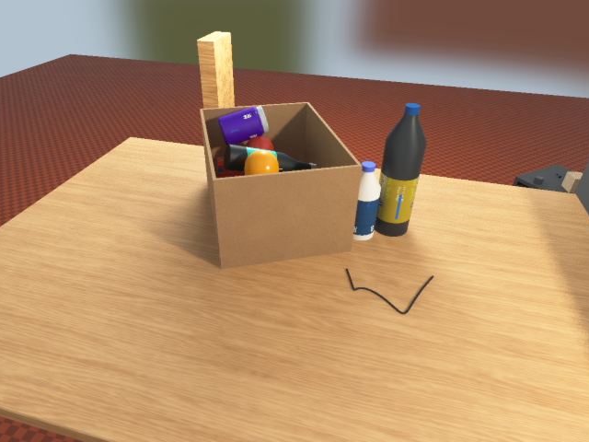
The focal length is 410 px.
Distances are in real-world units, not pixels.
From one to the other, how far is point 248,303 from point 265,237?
146mm

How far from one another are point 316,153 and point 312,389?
64.5 cm

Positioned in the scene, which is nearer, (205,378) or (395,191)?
(205,378)

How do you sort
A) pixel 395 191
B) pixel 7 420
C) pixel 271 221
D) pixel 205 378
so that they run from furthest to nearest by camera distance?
pixel 7 420 > pixel 395 191 > pixel 271 221 > pixel 205 378

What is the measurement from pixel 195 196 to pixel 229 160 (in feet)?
0.808

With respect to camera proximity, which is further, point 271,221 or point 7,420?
point 7,420

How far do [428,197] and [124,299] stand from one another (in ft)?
2.726

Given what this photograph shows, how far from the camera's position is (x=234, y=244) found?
2.864ft

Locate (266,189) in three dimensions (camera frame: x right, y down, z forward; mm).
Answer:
(-56, -63, 817)

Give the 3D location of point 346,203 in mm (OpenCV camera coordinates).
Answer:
(110, -38, 885)

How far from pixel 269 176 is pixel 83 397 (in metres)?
0.487

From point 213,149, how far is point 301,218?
0.422 metres

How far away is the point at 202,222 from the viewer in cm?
104.7

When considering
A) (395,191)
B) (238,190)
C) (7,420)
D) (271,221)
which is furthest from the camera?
(7,420)

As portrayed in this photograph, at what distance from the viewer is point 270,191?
2.696ft

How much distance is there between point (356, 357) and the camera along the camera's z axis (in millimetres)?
722

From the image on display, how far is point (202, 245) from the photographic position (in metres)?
0.969

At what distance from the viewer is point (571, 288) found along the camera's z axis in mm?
884

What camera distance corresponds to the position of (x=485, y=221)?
1.086 m

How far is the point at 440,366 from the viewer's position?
714 mm

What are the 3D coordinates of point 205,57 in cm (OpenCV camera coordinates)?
(-54.9, -100.9, 255.0)

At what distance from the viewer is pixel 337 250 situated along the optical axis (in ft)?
3.134
